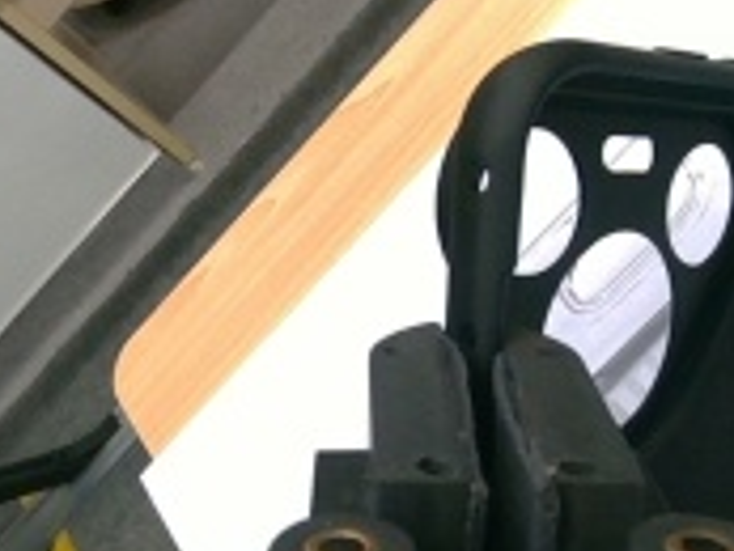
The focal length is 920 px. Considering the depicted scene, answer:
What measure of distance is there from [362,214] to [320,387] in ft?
0.327

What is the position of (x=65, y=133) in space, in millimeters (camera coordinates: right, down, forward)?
(-453, -212, 1410)

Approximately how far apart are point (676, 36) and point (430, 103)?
0.408 feet

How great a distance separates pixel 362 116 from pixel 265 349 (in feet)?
0.455

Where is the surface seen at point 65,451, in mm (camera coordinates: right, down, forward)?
(-444, 261, 1342)

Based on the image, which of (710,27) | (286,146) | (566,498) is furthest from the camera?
(286,146)

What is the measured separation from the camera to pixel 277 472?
37.5cm

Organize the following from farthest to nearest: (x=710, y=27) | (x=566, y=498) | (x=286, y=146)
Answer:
(x=286, y=146) → (x=710, y=27) → (x=566, y=498)

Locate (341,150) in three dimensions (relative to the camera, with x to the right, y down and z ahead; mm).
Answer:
(-13, -63, 475)

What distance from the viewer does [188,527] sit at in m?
0.385

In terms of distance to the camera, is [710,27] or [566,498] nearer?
[566,498]

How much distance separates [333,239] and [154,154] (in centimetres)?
112.9

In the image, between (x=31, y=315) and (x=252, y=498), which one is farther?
(x=31, y=315)

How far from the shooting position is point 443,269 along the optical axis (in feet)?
1.245

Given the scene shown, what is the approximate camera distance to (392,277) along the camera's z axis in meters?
0.392

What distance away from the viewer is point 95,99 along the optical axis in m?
1.410

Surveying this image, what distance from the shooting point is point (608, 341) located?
314 mm

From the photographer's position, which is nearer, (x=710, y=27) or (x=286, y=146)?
(x=710, y=27)

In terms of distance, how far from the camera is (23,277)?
58.68 inches

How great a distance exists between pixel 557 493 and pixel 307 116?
1.432m

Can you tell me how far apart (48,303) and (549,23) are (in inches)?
49.33

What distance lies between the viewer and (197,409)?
445 mm

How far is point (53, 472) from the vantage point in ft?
4.323
